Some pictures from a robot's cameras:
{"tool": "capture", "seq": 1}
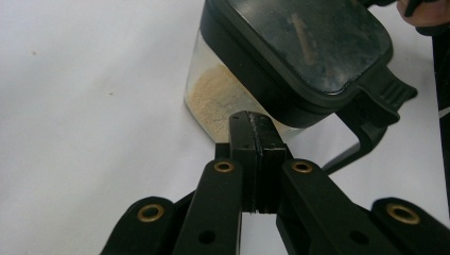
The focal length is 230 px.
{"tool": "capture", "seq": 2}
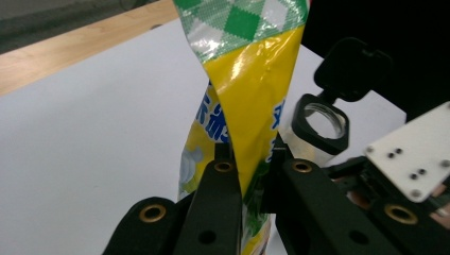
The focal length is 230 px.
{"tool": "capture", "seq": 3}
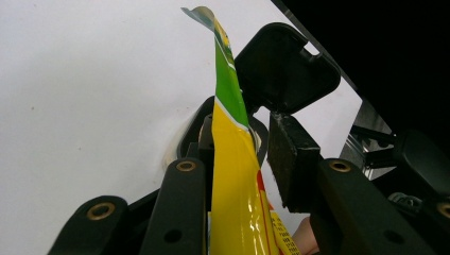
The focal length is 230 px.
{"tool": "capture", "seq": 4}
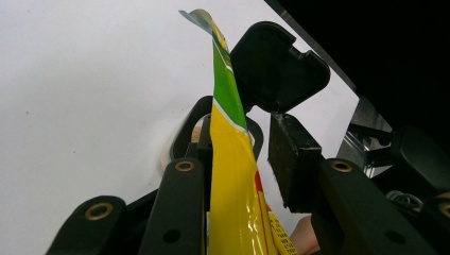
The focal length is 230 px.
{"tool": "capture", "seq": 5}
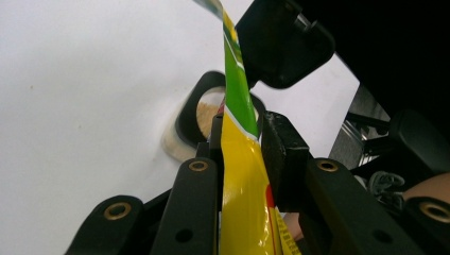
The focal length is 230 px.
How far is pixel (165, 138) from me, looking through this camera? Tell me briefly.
258 mm.

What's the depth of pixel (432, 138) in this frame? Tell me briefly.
I'd say 368 mm.

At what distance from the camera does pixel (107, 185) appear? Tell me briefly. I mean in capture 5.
Around 224 mm.

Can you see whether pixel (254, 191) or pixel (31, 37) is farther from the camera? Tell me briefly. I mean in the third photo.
Pixel (31, 37) is more distant.

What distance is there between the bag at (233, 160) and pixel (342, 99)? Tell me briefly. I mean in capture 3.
Approximately 394 mm.

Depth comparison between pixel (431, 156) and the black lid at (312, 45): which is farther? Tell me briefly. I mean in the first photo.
Pixel (431, 156) is further away.

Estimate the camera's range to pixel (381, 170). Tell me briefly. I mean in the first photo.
Roughly 192 mm.

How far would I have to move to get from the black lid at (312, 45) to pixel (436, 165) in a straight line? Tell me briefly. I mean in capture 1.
216 mm or so.

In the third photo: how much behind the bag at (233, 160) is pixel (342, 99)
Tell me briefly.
By about 328 mm.

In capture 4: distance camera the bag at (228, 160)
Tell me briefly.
It's 84 mm away.

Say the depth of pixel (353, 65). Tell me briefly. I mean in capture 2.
It's 286 mm away.

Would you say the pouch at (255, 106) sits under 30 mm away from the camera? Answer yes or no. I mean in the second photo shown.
No.

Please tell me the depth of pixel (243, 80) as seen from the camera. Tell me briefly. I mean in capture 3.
Around 203 mm.

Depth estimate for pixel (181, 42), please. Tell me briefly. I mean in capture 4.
Maybe 309 mm.

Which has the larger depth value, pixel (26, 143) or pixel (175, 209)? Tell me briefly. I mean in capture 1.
Pixel (26, 143), I'd say.

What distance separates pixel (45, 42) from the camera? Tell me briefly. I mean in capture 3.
234 mm from the camera.

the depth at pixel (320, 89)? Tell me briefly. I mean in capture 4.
Roughly 177 mm from the viewpoint.

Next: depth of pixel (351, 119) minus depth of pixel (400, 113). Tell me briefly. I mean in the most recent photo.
by 1036 mm

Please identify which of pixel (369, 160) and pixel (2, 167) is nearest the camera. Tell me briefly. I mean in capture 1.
Pixel (2, 167).

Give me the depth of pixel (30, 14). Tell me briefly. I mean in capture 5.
Around 231 mm.

